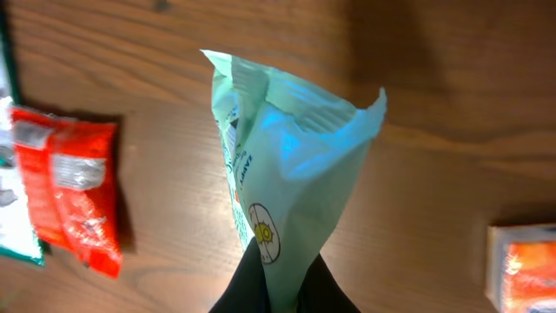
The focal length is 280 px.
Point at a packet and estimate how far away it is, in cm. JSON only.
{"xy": [522, 244], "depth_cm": 21.2}
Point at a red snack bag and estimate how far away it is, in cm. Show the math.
Position in the image: (62, 144)
Endpoints: (28, 195), (114, 191)
Size in pixels = √((114 − 28)² + (195 − 191)²) = 86 px
Physical size ≈ 8.1 cm
Depth = focal length × physical size / size in pixels = 280 × 8.1 / 86 = 26.4 cm
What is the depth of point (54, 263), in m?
0.346
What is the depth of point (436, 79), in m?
0.210
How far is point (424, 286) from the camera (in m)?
0.265
